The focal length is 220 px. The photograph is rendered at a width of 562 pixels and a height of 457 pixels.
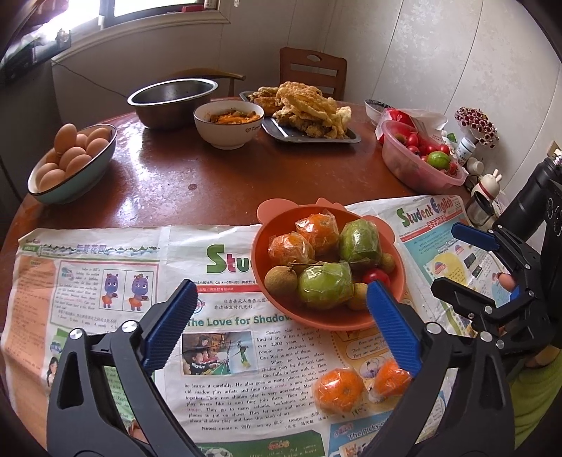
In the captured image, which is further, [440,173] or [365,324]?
[440,173]

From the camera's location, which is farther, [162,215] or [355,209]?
[355,209]

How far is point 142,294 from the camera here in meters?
0.163

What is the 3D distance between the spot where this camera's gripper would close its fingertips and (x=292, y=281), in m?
0.038

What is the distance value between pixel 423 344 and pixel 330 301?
0.103m

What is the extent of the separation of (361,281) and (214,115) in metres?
0.347

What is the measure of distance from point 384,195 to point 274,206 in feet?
0.663

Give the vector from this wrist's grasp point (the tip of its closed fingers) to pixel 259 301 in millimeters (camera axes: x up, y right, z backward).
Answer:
(-33, -18, -53)

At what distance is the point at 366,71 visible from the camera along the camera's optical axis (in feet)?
2.845

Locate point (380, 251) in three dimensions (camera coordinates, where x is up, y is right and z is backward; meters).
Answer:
(-0.025, 0.097, -0.193)

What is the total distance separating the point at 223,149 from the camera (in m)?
0.326

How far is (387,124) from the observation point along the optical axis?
38.2 cm

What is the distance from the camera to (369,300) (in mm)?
110

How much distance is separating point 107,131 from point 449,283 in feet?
1.558

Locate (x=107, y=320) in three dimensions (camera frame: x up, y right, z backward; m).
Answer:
(-0.087, -0.159, -0.137)

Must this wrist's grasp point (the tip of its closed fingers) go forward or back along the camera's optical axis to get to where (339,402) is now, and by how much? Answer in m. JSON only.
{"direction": "back", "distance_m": 0.023}

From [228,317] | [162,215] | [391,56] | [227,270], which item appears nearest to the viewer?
[228,317]

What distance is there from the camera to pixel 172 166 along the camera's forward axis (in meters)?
0.284

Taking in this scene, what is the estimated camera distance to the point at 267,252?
196 millimetres

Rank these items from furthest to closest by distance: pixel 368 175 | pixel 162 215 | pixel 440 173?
pixel 368 175
pixel 440 173
pixel 162 215

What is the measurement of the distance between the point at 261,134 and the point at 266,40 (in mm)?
949

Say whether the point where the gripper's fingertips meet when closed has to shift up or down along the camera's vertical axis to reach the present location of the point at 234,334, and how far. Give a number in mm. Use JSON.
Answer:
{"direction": "down", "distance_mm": 55}

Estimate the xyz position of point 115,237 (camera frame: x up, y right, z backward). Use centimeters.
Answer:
(-1.3, -18.1, -18.7)

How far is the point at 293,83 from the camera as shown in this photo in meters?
0.374

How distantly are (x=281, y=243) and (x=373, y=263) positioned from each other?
9.2cm

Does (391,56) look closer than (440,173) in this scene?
No

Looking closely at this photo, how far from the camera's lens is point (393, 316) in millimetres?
82
